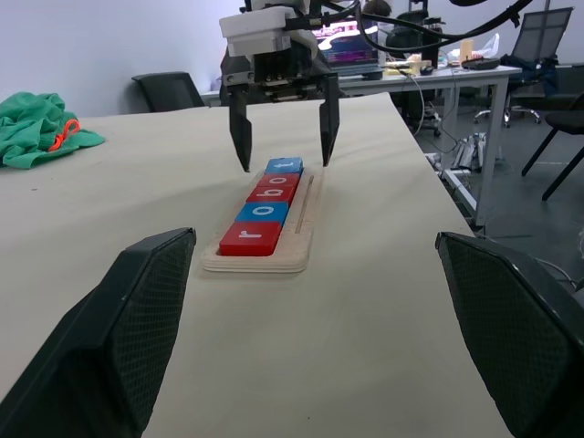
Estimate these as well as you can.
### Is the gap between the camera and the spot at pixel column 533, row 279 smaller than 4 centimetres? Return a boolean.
False

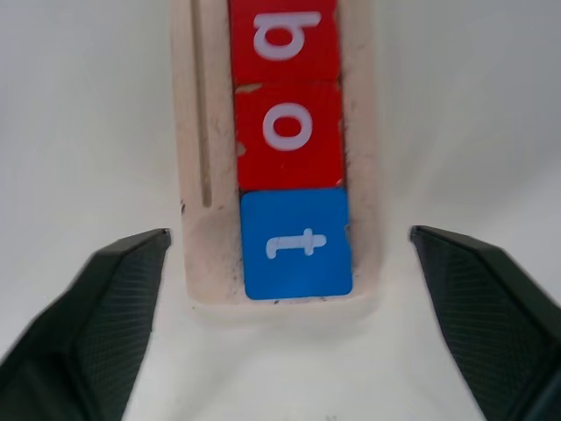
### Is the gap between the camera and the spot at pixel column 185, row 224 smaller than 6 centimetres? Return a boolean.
False

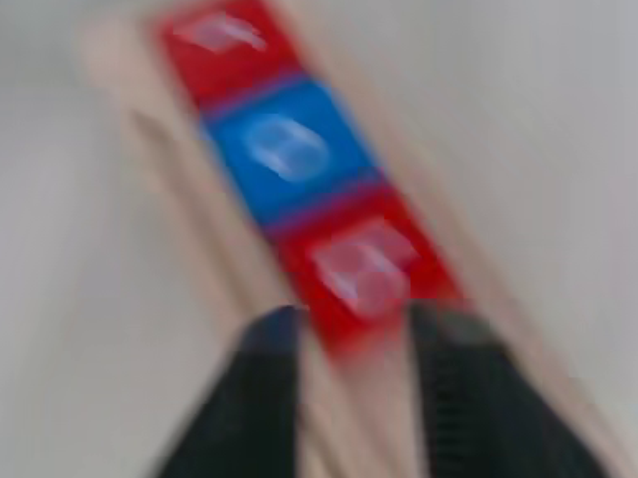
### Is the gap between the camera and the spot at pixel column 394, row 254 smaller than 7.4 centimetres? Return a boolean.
False

